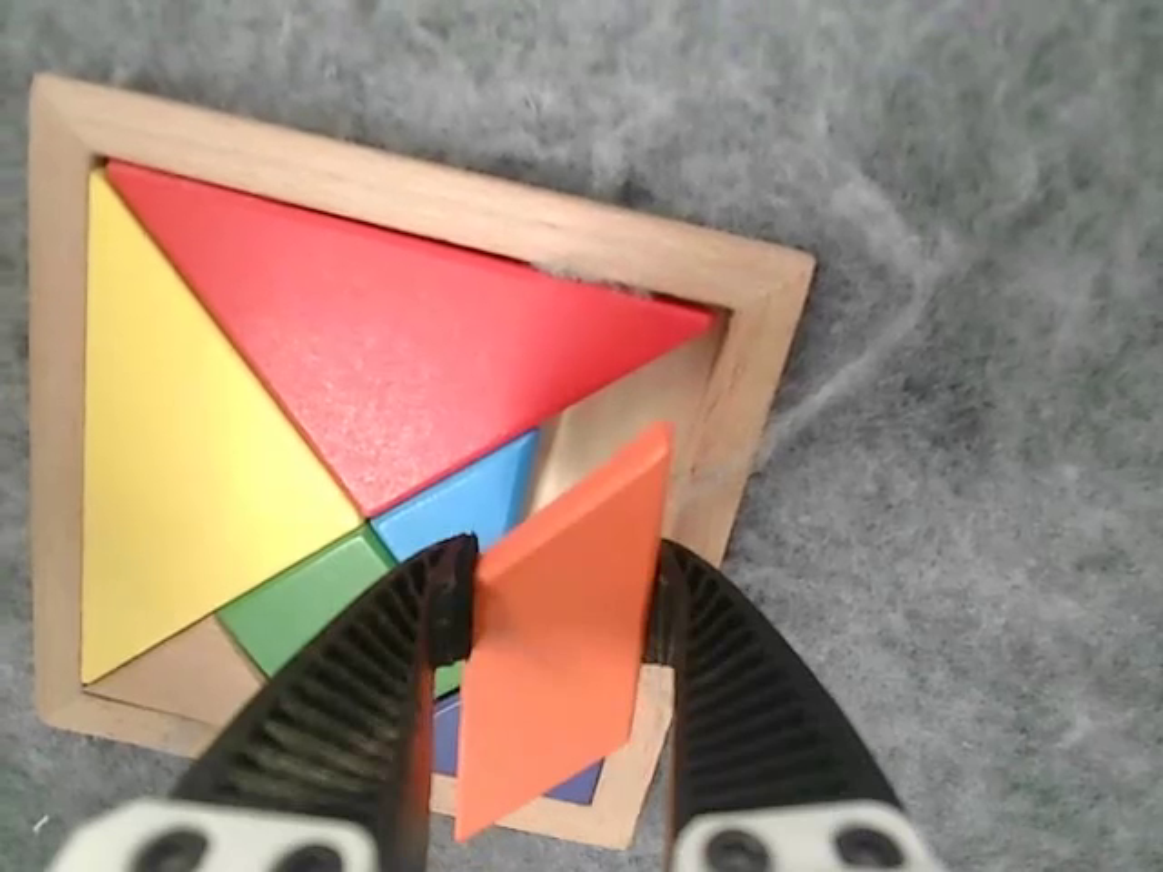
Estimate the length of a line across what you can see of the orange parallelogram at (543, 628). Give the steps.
Actual size ≈ 2.6 cm
Edge pixels: (476, 619), (643, 643)
Apparent size = √((643 - 476)² + (643 - 619)²) = 169 px
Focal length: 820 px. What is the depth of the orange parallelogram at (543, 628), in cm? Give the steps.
Distance = focal length · actual size / apparent size = 820 · 2.6 / 169 = 12.6 cm
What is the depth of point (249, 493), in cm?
14.9
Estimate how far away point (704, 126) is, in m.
0.133
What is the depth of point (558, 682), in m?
0.131
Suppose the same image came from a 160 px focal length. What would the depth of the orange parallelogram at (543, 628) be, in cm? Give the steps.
Distance = focal length · actual size / apparent size = 160 · 2.6 / 169 = 2.5 cm
